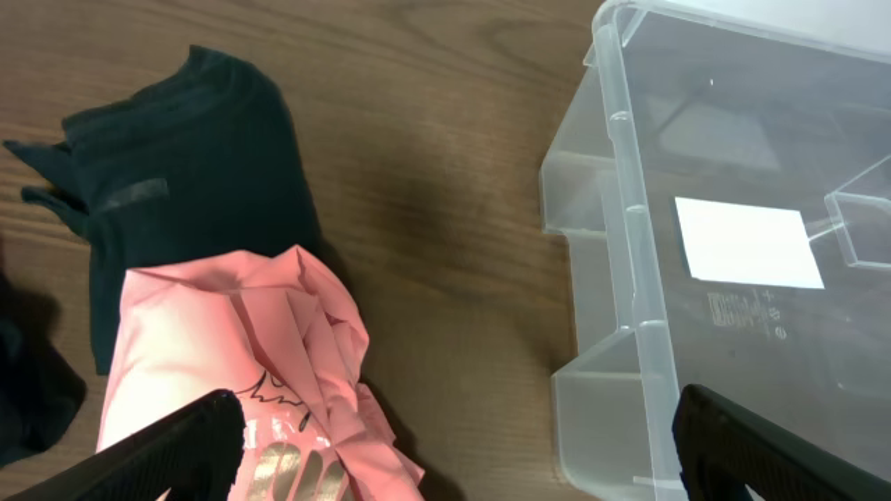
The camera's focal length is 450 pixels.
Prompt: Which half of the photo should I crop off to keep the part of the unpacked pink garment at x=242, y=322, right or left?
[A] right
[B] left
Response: A

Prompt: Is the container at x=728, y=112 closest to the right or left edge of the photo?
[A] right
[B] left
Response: A

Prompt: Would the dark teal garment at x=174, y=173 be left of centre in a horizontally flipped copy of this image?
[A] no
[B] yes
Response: A

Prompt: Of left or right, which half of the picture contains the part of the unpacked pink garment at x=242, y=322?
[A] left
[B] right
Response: A

